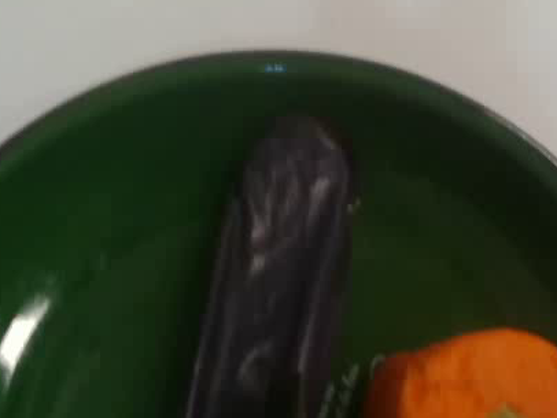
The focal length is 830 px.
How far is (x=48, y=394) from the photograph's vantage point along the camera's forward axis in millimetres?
244

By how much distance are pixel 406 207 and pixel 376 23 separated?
0.073 meters

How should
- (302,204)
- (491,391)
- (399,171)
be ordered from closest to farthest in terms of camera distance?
(491,391) < (302,204) < (399,171)

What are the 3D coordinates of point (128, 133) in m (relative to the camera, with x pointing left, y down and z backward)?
(0.044, -0.022, -0.252)

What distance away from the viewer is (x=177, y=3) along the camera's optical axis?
295 mm

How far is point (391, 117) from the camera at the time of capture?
25.2 cm

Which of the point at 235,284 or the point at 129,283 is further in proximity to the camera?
the point at 129,283

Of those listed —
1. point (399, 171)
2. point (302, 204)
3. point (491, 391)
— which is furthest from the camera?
point (399, 171)

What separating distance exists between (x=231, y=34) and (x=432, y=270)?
108 mm

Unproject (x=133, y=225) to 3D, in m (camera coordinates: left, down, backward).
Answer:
(0.044, 0.005, -0.259)

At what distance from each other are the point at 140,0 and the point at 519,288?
161 millimetres

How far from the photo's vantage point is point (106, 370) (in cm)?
24.6

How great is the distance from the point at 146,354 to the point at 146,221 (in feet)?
0.135

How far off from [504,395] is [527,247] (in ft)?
0.228

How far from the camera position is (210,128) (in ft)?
0.843

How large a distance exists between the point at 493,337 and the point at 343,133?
8.1 centimetres

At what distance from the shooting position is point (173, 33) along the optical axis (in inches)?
11.46

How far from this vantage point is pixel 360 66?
0.815ft

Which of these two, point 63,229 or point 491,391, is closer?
point 491,391

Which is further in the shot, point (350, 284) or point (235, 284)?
point (350, 284)

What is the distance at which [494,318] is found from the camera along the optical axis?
25.3 cm

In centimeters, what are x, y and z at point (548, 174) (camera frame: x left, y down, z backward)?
(-8.0, -1.0, -24.5)

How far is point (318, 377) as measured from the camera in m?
0.222
